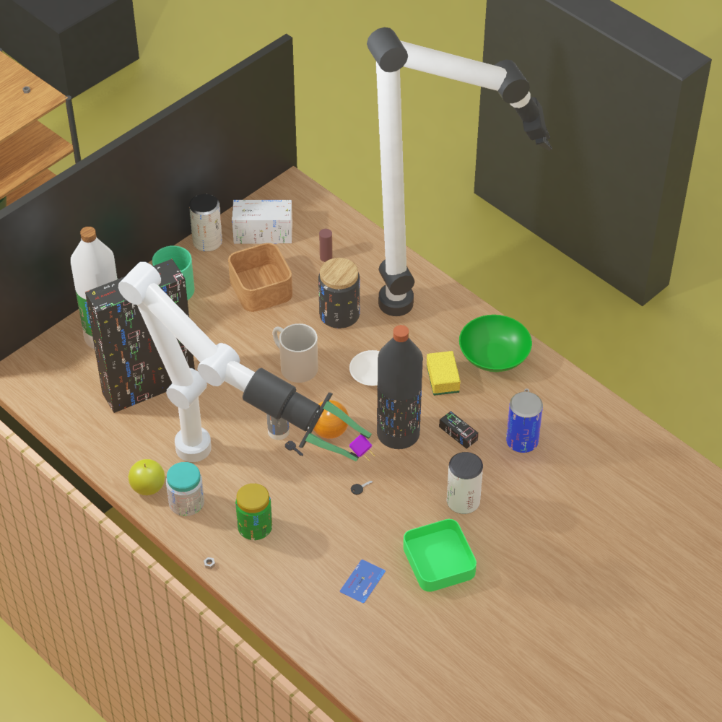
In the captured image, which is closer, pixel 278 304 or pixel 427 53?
pixel 427 53

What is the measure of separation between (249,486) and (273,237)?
0.760m

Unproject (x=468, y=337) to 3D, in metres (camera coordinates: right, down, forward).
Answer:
(0.227, -0.050, 3.809)

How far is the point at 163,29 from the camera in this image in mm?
5647

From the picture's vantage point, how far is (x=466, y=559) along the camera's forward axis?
3.465 m

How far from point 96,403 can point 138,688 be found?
1.956 feet

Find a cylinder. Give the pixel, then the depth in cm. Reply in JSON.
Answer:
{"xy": [325, 245], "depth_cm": 394.5}

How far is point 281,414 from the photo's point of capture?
10.809ft

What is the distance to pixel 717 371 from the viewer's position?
15.513ft

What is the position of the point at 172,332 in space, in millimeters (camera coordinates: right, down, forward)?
(-349, -53, 3327)

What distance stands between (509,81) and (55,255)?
1015 millimetres

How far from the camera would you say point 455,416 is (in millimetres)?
3664

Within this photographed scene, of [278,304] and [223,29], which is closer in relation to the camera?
[278,304]

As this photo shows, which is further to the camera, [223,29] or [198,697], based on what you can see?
[223,29]

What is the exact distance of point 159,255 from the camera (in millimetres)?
3884

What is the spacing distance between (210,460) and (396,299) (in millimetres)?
557

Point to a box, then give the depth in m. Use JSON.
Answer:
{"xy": [131, 341], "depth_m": 3.576}

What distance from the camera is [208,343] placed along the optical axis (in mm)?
3315

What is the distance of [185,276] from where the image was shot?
12.647 ft
